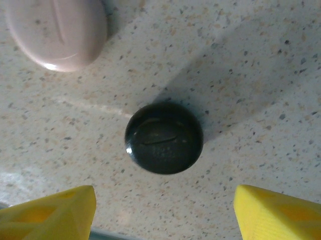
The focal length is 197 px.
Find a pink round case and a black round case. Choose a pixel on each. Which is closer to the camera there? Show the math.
Pink round case: at (56, 31), depth ≈ 9.3 cm
Black round case: at (164, 138), depth ≈ 11.6 cm
Comparison: 9.3 < 11.6
Answer: pink round case
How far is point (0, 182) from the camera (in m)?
0.175
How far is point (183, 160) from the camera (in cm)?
12.0
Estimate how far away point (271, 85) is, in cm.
11.4
